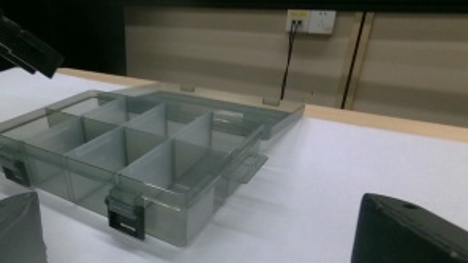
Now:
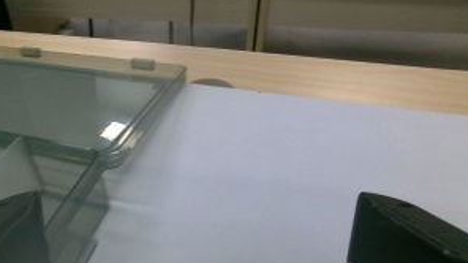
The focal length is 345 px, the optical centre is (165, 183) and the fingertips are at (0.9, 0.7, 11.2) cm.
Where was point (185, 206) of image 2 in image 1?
[310, 173]
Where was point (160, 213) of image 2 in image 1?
[292, 174]
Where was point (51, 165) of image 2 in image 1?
[220, 135]
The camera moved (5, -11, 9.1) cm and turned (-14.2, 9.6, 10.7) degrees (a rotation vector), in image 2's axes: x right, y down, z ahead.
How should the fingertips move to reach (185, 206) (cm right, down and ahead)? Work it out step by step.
In image 1: (310, 173)
Lens distortion: small
Corrected for the turn = (310, 173) rotated by (14.2, -9.6, -10.7) degrees = (239, 66)
Disparity in y = 66 - 206 = -140 px
Pixels from centre = 66 - 183 = -117 px
Depth = (focal length * move down - pixels from centre * move ahead) / disparity = (345 * (-11) - (-117) * 9.1) / (-140) = (-3795 - (-1064.7)) / (-140) = -2730.3 / (-140) = 19.5 cm
Right of the camera = (x - centre x) * depth / focal length = (185 - 165) * 19.5 / 345 = 1.1 cm
Down from the camera = (y - centre y) * depth / focal length = (206 - 183) * 19.5 / 345 = 1.3 cm
From the fingertips = (right, down, depth) - fingertips = (1.1, 1.3, 19.5) - (0.9, 0.7, 11.2) = (0.2, 0.6, 8.3) cm
Would the fingertips close on that exact spot? no
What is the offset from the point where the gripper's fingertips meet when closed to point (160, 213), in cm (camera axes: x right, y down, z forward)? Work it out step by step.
In image 1: (292, 174)
Lens distortion: small
Corrected for the turn = (292, 174) rotated by (14.2, -9.6, -10.7) degrees = (222, 70)
Disparity in y = 70 - 213 = -143 px
Pixels from centre = 70 - 183 = -113 px
Depth = (focal length * move down - pixels from centre * move ahead) / disparity = (345 * (-11) - (-113) * 9.1) / (-143) = (-3795 - (-1028.3)) / (-143) = -2766.7 / (-143) = 19.3 cm
Right of the camera = (x - centre x) * depth / focal length = (160 - 165) * 19.3 / 345 = -0.3 cm
Down from the camera = (y - centre y) * depth / focal length = (213 - 183) * 19.3 / 345 = 1.7 cm
From the fingertips = (right, down, depth) - fingertips = (-0.3, 1.7, 19.3) - (0.9, 0.7, 11.2) = (-1.2, 1.0, 8.1) cm
Would the fingertips close on that exact spot? no
